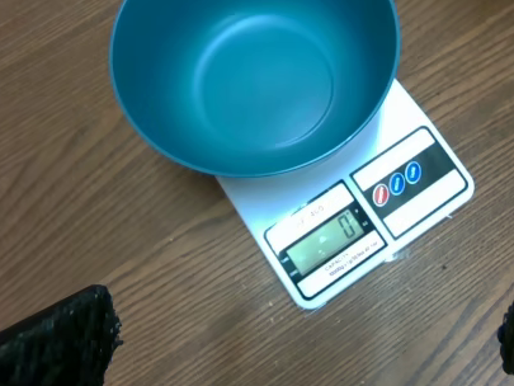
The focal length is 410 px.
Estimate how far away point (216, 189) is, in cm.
31.7
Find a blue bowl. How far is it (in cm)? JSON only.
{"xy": [255, 43], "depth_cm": 30.7}
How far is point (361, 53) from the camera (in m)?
0.285
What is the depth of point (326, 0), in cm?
29.1
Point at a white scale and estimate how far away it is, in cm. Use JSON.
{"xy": [334, 213], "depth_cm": 29.0}
